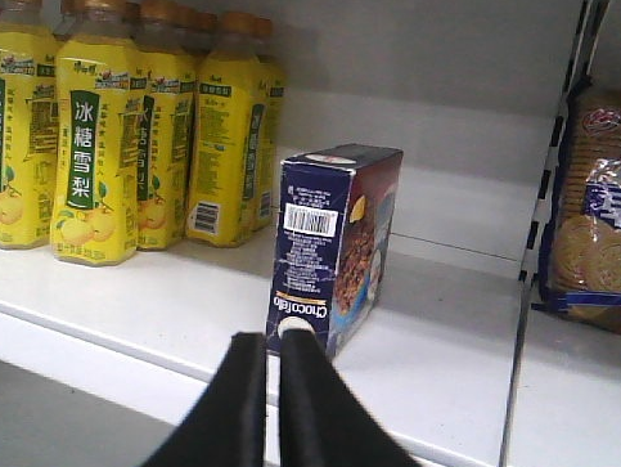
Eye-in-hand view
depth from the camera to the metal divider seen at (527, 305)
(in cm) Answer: Maybe 55.5 centimetres.
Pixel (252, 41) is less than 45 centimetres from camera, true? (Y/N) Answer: N
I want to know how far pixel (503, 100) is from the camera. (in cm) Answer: Somewhere near 60.0 centimetres.
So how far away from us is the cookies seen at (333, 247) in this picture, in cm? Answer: 36.5 centimetres.
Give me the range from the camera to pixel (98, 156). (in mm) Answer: Looks like 478 millimetres.
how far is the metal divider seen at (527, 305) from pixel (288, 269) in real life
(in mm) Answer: Approximately 272 millimetres.
